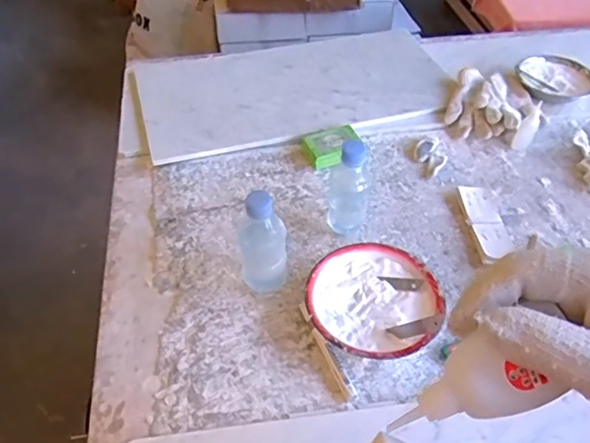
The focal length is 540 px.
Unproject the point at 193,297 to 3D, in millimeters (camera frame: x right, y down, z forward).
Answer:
(-142, 106, 752)

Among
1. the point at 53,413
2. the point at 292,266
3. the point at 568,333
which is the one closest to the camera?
the point at 568,333

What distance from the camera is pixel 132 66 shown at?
1134 mm

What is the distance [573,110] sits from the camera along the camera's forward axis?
106.4 cm

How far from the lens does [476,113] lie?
1017mm

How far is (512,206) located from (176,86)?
685 millimetres

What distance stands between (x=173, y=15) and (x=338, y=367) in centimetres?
184.3

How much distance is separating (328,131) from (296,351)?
0.435m

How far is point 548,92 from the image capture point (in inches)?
42.46

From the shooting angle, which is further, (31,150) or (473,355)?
(31,150)

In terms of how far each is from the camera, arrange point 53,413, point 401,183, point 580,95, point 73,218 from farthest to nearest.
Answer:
point 73,218, point 53,413, point 580,95, point 401,183

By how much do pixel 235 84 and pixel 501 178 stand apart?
1.809ft

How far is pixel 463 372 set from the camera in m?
0.249

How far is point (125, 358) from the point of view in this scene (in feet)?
2.256

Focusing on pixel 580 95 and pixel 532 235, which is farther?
pixel 580 95

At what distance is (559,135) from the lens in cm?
103.1

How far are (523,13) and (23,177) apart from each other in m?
1.991

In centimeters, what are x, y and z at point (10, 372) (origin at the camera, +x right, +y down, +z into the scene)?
(-80.1, 42.4, 151.5)

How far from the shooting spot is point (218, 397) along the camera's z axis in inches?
25.44

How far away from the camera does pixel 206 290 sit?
759 millimetres

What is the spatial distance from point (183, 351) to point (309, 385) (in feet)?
0.552

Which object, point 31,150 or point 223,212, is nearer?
point 223,212

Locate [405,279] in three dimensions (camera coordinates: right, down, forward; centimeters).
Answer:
(15.0, 7.8, 73.0)
